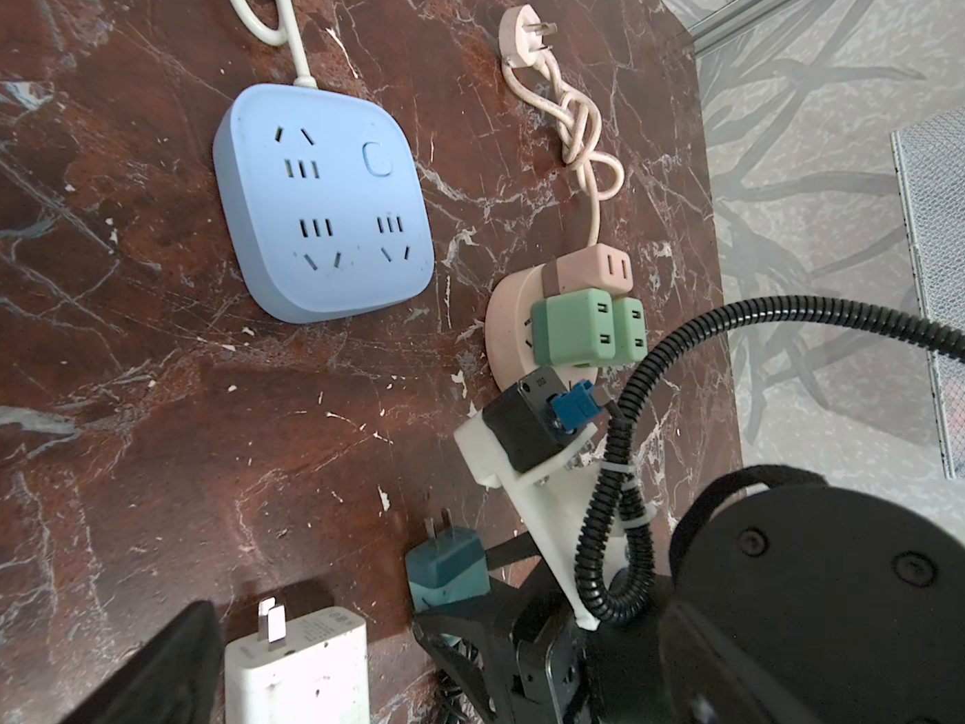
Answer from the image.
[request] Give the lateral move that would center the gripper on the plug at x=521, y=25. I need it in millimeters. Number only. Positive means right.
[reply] 59
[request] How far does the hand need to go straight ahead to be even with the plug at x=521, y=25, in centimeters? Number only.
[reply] 34.5
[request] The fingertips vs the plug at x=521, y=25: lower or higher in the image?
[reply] lower
